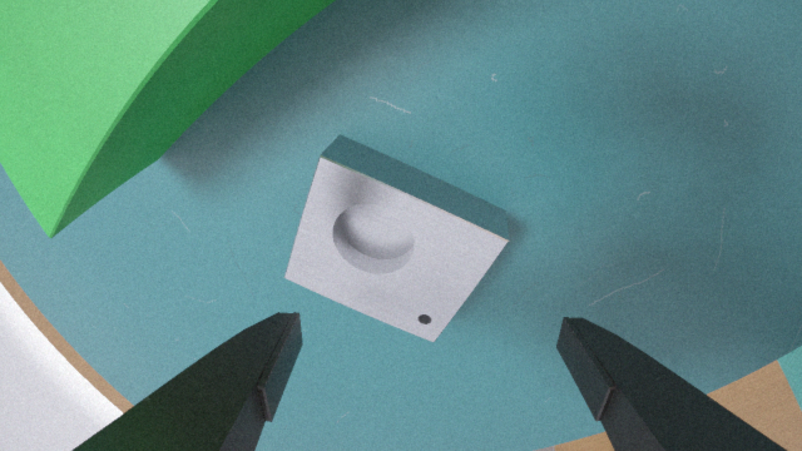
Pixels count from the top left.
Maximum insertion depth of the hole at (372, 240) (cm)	0.9 centimetres
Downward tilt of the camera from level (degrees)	56 deg
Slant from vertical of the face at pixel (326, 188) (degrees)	90 deg
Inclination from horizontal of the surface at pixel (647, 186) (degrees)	0 deg
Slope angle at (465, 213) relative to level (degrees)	89 deg
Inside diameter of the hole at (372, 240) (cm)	2.8 centimetres
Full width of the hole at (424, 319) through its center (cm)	0.5 centimetres
